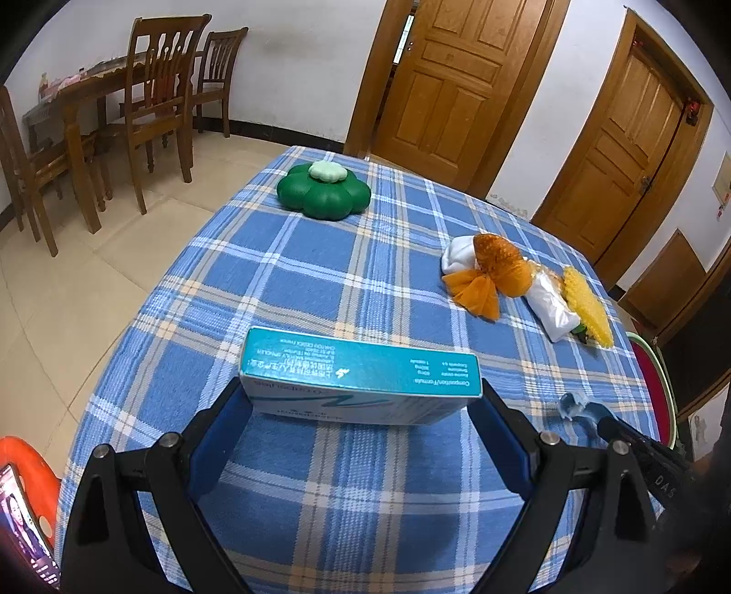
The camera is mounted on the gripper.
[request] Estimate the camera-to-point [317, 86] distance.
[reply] Approximately 55.8 inches.
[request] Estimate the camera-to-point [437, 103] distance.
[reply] Approximately 59.5 inches.
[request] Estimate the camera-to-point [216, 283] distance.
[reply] Approximately 7.2 inches.
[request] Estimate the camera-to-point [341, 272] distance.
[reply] Approximately 8.6 inches.
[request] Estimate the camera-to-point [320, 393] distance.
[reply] Approximately 3.7 inches.
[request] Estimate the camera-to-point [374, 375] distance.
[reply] Approximately 3.7 inches.
